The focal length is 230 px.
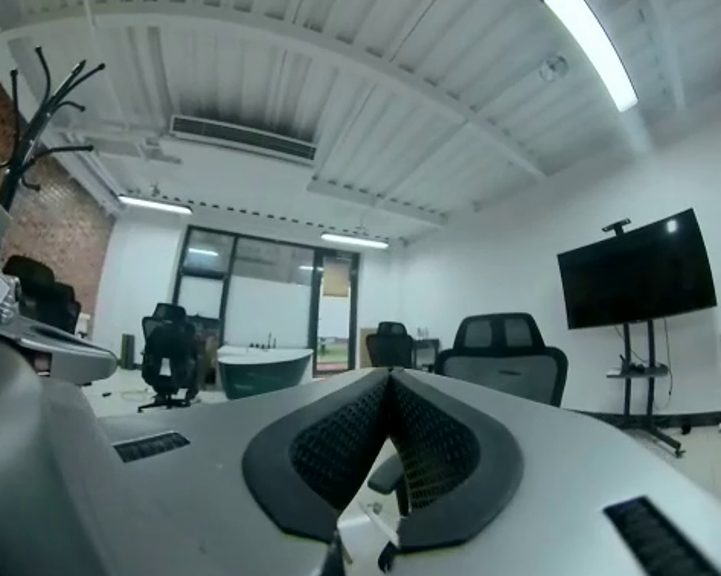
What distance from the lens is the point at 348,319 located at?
6.034 meters

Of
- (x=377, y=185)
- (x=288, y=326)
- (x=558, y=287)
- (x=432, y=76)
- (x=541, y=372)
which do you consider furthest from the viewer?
(x=288, y=326)

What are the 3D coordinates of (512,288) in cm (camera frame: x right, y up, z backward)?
(226.0, -6.9, -301.2)

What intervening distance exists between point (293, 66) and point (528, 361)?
281.3cm

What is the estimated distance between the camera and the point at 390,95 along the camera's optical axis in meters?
1.810

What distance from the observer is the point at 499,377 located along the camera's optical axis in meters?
0.919

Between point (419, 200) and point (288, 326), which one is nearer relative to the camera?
point (419, 200)

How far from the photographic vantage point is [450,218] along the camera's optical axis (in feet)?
14.193

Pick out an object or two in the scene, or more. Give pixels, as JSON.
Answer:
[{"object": "coat stand", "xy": [38, 115]}]

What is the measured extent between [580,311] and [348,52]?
321.7cm

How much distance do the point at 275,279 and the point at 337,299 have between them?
5.307ft

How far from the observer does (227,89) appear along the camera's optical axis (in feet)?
5.628

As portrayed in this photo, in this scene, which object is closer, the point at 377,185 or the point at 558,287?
the point at 558,287

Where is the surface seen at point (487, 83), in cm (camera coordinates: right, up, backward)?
(116.1, 190.2, -144.1)

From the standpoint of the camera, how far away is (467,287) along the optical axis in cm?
387.6

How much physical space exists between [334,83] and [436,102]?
101.6 cm

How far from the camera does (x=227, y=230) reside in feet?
16.193

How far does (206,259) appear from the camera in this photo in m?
4.747
